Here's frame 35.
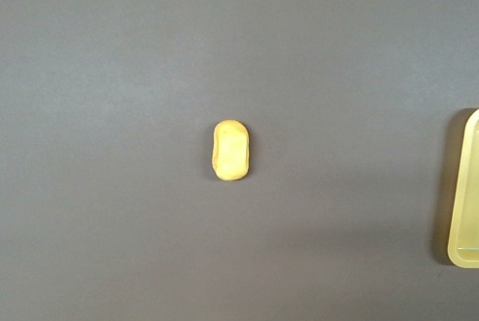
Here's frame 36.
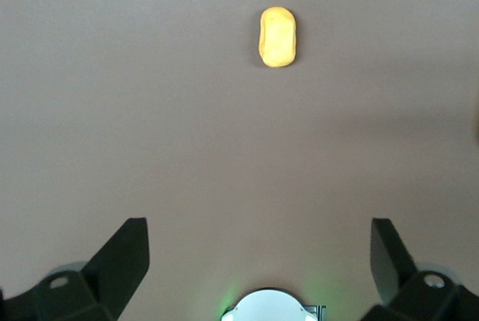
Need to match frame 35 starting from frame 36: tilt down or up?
up
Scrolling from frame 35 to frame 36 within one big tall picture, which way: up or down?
down
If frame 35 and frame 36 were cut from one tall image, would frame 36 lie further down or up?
down
